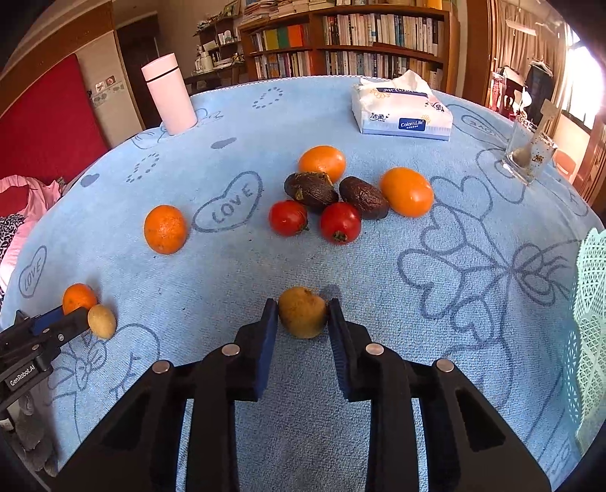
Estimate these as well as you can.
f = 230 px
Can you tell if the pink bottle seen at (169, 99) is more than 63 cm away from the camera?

No.

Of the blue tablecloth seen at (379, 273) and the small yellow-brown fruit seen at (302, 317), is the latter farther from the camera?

No.

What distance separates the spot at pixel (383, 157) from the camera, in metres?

0.217 m.

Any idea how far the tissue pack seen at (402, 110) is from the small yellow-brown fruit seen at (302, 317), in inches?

It's about 10.1 in.

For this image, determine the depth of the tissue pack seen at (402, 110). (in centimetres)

22.2 cm or so.

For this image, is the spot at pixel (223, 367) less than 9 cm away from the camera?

Yes.

